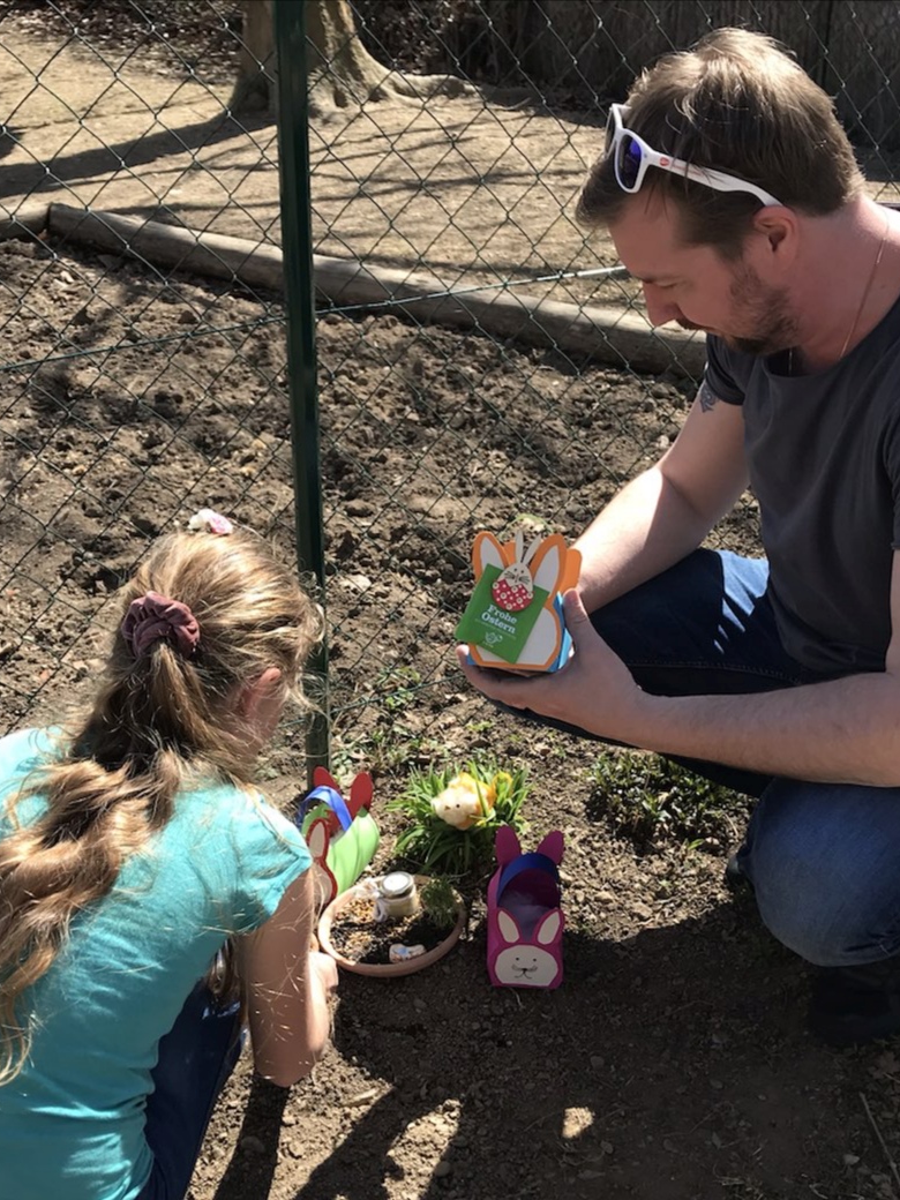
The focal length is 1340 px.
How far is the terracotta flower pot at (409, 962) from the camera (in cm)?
223.4
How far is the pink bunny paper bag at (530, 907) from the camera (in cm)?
221.9
